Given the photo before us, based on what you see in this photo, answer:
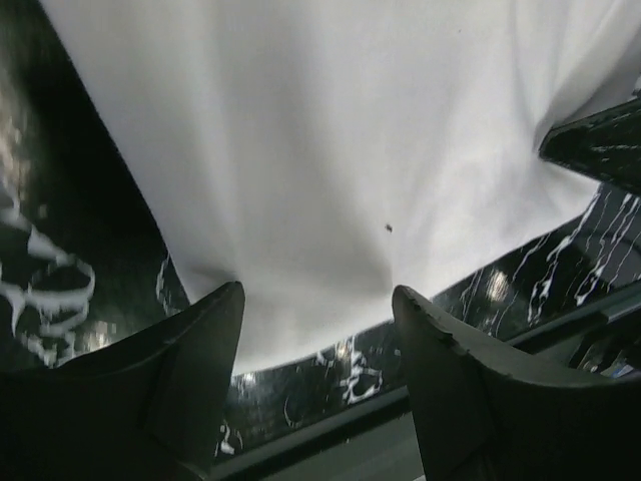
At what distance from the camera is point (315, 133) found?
0.136 m

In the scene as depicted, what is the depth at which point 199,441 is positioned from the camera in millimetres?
101

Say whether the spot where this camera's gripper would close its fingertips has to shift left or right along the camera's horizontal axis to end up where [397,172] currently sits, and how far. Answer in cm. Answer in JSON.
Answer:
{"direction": "right", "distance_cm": 3.3}

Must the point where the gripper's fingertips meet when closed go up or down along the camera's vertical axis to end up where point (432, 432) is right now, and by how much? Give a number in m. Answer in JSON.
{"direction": "down", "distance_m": 0.031}

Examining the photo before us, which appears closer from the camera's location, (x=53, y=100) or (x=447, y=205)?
(x=53, y=100)

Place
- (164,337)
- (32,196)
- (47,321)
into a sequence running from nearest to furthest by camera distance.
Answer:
(164,337)
(32,196)
(47,321)

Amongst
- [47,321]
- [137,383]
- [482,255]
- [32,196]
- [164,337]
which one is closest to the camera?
[137,383]

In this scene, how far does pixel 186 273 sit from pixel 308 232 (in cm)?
4.9

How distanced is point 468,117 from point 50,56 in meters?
0.145

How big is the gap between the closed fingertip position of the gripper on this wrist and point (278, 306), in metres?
0.028

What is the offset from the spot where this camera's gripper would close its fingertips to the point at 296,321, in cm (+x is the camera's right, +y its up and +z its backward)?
(-1.0, -1.6, -3.1)

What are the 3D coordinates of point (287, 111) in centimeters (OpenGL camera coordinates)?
(-1.1, 4.4, -12.9)

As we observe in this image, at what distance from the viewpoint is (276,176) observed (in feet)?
0.458

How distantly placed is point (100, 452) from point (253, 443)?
7.13 inches

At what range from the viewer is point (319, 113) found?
0.435ft

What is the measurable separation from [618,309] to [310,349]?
0.341m

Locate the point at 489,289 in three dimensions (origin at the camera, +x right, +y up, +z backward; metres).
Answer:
(0.106, -0.028, -0.247)

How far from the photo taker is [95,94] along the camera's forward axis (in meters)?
0.104

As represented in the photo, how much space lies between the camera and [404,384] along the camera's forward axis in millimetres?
263

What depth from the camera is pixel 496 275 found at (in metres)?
0.242

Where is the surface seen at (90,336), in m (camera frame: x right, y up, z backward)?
(-0.084, -0.033, -0.141)

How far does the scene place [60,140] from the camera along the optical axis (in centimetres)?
10.6

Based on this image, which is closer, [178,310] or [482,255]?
[178,310]

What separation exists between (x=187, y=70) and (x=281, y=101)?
0.099 feet

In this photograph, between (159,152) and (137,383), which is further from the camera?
(159,152)

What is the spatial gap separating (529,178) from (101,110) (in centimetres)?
19.4

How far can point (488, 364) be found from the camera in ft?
0.247
